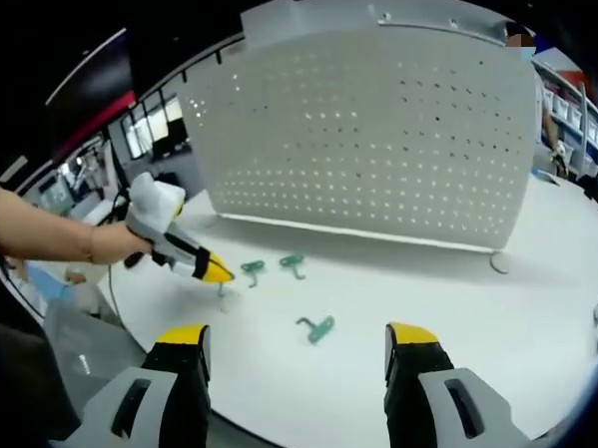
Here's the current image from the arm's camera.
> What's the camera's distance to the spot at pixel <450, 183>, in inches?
About 10.7in.
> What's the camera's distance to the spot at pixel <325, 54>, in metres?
About 0.239m.
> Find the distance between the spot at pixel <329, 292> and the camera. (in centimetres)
About 30.8cm.
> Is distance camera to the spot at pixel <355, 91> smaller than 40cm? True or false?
True.
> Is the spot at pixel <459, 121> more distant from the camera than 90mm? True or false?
True.
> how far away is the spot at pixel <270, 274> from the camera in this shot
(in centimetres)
About 36.0cm.
